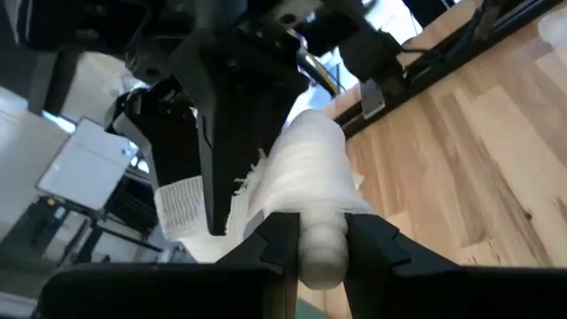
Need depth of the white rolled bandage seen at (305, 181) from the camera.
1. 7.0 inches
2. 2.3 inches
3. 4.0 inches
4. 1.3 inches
3
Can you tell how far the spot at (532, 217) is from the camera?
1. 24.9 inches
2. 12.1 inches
2
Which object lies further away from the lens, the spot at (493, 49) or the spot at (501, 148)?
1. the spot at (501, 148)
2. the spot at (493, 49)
2
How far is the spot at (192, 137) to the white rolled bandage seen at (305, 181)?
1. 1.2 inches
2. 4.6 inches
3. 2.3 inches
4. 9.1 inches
2
